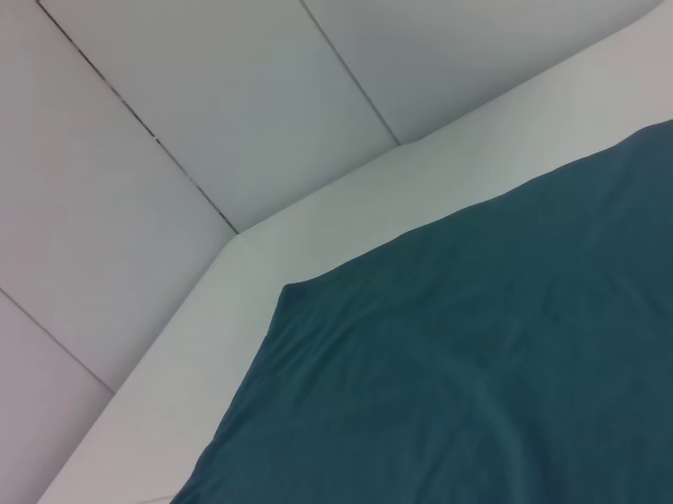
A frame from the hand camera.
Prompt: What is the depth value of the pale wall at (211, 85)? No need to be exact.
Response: around 1.01 meters

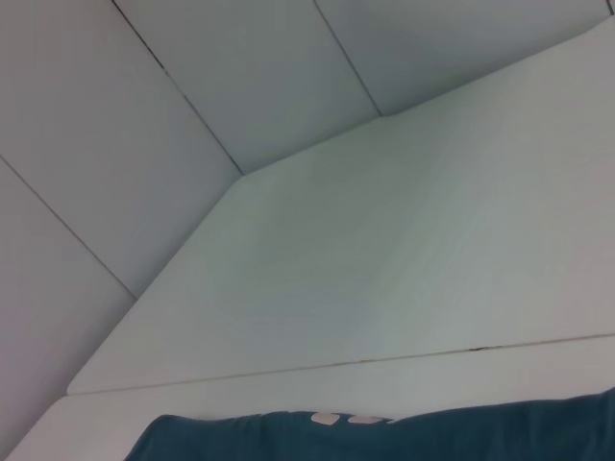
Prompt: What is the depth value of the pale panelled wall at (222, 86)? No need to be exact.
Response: around 1.16 meters

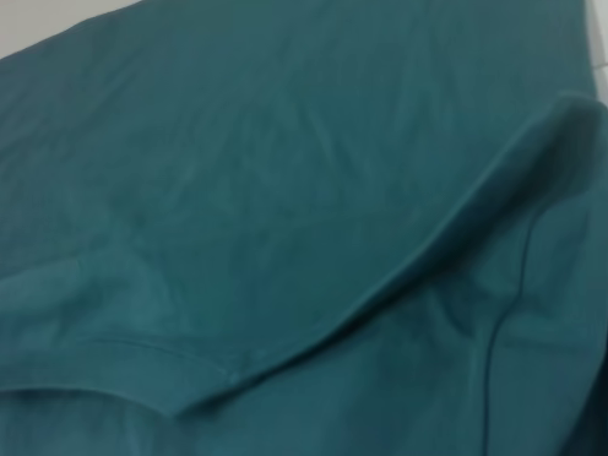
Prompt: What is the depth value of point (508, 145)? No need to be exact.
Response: around 0.29 meters

